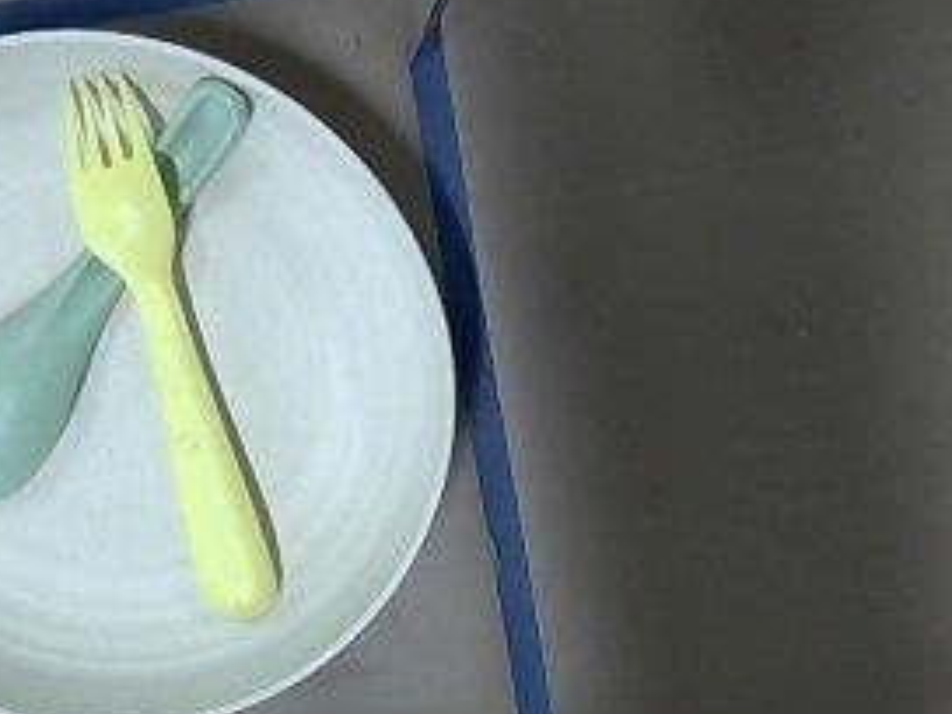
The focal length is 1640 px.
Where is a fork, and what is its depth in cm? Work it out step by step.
Position in the image: (131, 229)
Edges: (83, 78), (250, 616)
Span in pixels = √((250 - 83)² + (616 - 78)²) = 563 px
True span ≈ 16.0 cm
Distance = focal length · true span / span in pixels = 1640 · 16.0 / 563 = 46.6 cm
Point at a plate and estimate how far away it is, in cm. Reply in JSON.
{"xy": [43, 607], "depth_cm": 49.4}
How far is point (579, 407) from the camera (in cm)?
48.1
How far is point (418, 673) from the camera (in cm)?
50.3
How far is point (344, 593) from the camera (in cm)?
47.7
